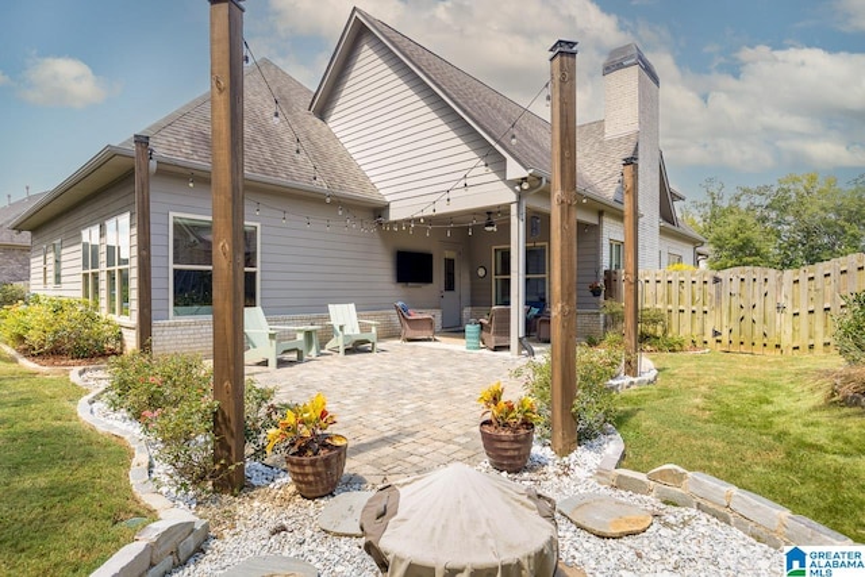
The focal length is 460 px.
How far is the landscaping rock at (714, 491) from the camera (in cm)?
269.9
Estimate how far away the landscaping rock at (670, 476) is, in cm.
289.1
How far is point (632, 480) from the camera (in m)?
3.03
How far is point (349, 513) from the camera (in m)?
2.63
